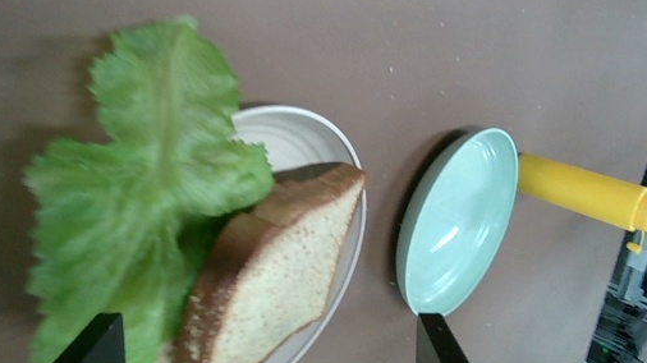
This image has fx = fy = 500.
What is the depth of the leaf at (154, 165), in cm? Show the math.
Real span ~ 14.5 cm
Edge pixels: (30, 352), (225, 59)
Span in pixels = sqrt((225 - 30)**2 + (352 - 59)**2) = 352 px
Distance = focal length * real span / span in pixels = 500 * 14.5 / 352 = 20.6 cm
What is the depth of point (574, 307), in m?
1.106
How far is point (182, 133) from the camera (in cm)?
22.0
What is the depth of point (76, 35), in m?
0.219
